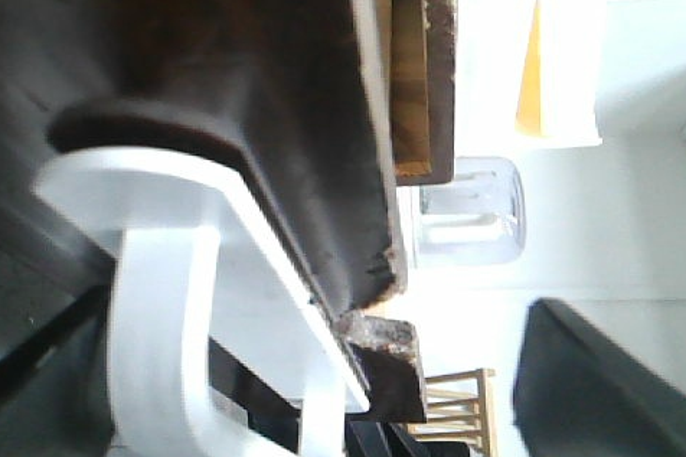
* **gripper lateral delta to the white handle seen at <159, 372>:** 2.5 cm to the left
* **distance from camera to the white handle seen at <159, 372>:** 10.7 cm
